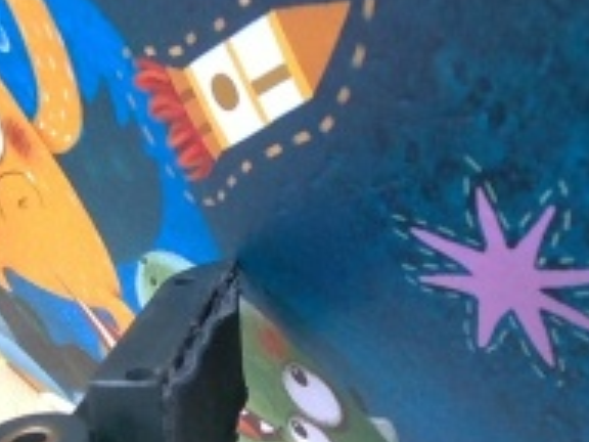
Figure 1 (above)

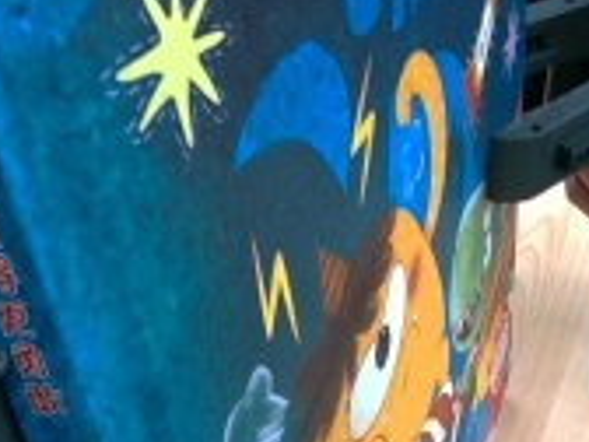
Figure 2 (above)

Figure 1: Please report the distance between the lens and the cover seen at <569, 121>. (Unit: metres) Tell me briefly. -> About 0.064m from the camera.
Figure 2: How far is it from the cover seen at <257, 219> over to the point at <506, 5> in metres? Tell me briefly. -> approx 0.154m
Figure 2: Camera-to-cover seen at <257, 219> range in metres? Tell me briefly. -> Looks like 0.083m.
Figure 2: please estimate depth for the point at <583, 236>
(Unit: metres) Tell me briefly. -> About 0.443m from the camera.
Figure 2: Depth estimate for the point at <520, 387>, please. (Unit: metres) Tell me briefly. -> I'd estimate 0.321m.
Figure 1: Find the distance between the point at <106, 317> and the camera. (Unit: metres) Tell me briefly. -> Looks like 0.167m.
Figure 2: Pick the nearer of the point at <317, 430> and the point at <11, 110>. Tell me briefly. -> The point at <11, 110> is nearer.
